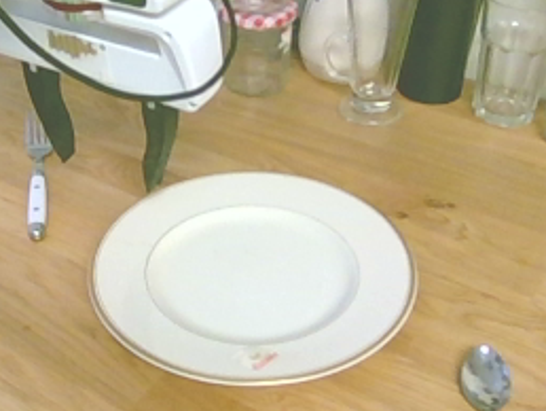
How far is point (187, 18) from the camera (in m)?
0.54
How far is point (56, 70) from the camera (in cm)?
64.4
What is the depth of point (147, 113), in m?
0.61
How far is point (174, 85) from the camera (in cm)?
57.0
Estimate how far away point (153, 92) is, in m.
0.58
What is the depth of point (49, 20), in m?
0.59
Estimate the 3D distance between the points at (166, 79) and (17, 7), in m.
0.13
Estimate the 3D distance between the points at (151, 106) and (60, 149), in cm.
12.0
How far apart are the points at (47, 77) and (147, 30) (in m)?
0.12
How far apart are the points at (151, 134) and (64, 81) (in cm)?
9.2
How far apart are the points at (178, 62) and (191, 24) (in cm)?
2.7
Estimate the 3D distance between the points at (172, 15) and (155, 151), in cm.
12.7
